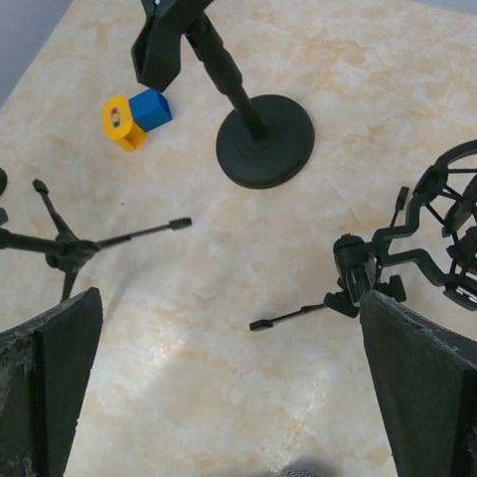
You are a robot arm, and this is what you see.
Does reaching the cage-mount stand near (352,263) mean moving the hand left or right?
right

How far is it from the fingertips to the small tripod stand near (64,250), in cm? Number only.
32.9

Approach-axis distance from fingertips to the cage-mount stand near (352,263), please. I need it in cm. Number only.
5.0

